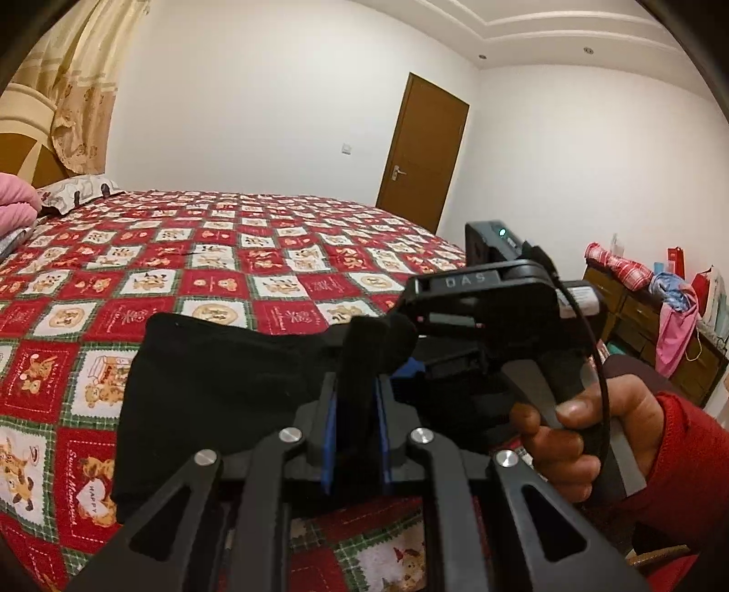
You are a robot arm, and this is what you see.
Given the spot at (x=374, y=150) and the spot at (x=393, y=422), the farther one from the lens is the spot at (x=374, y=150).
The spot at (x=359, y=119) and the spot at (x=540, y=338) differ in depth, and the closer of them is the spot at (x=540, y=338).
Between the spot at (x=540, y=338) and the spot at (x=382, y=500), the distance is 14.4 centimetres.
In this image, the depth of the spot at (x=392, y=262) is roughly 61.7 centimetres.
The distance separating the spot at (x=374, y=150) and the spot at (x=205, y=160) is roughly 152.6 centimetres.
The distance from the camera to the spot at (x=205, y=160) is 169.2 centimetres.
